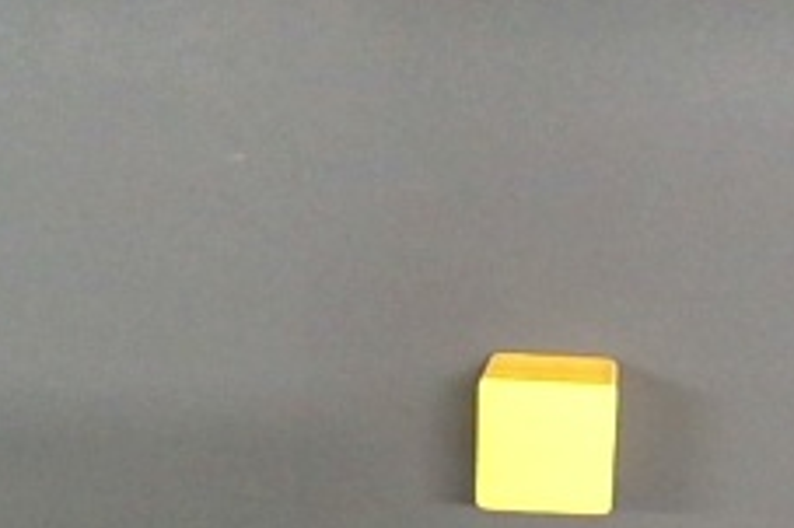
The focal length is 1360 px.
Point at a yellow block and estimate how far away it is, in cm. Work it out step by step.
Location: (543, 403)
Opposite edges: (477, 433), (613, 433)
Size in the image = 613 - 477 = 136 px
True size ≈ 5.0 cm
Distance = focal length × true size / size in the image = 1360 × 5.0 / 136 = 50.0 cm
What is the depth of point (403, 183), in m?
0.528
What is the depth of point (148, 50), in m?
0.517
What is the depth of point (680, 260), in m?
0.534
